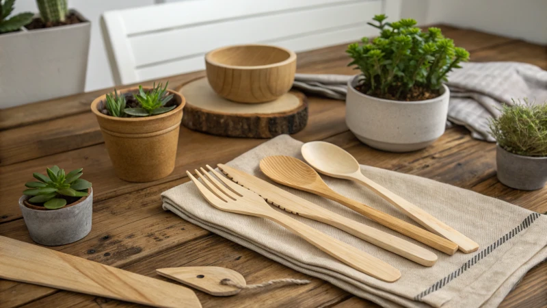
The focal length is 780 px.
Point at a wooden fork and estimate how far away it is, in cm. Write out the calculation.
Location: (305, 231)
Endpoints: (186, 172), (397, 278)
Size in the image = sqrt((397 - 186)**2 + (278 - 172)**2) = 236 px
Real size ~ 18.1 cm
Distance from the camera = focal length * real size / size in the image = 780 * 18.1 / 236 = 59.8 cm
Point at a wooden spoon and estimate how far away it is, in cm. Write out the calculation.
Location: (318, 187)
Endpoints: (261, 160), (455, 250)
Size in the image = sqrt((455 - 261)**2 + (250 - 160)**2) = 214 px
Real size ~ 17.9 cm
Distance from the camera = focal length * real size / size in the image = 780 * 17.9 / 214 = 65.2 cm
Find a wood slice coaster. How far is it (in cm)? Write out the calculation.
Location: (241, 113)
Endpoints: (184, 107), (306, 120)
Size in the image = sqrt((306 - 184)**2 + (120 - 107)**2) = 123 px
Real size ~ 12.3 cm
Distance from the camera = focal length * real size / size in the image = 780 * 12.3 / 123 = 78.0 cm
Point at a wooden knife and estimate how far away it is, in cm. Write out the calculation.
Location: (328, 217)
Endpoints: (217, 165), (433, 262)
Size in the image = sqrt((433 - 217)**2 + (262 - 165)**2) = 237 px
Real size ~ 18.3 cm
Distance from the camera = focal length * real size / size in the image = 780 * 18.3 / 237 = 60.2 cm
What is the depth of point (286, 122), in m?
0.776
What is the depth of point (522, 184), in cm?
66.9
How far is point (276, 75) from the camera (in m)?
0.770
